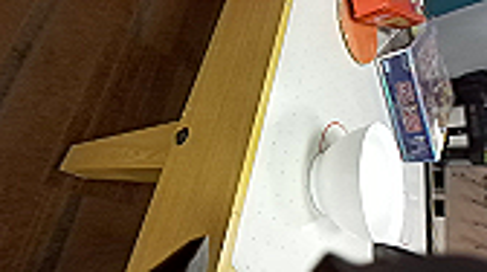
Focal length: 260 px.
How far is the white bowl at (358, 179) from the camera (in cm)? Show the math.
True size ≈ 11.1 cm
Endpoints: (358, 131), (358, 235)
Apparent size = 235 - 131 = 104 px
Distance = focal length × true size / apparent size = 260 × 11.1 / 104 = 27.8 cm
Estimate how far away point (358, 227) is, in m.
0.275
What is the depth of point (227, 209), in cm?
22.0
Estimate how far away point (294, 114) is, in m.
0.327
